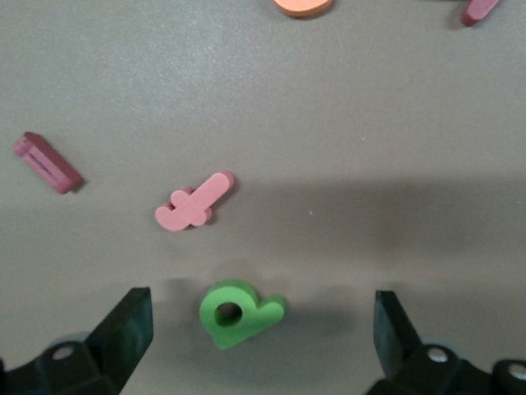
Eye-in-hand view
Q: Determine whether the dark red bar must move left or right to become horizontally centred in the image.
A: right
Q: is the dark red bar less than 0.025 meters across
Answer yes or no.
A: Yes.
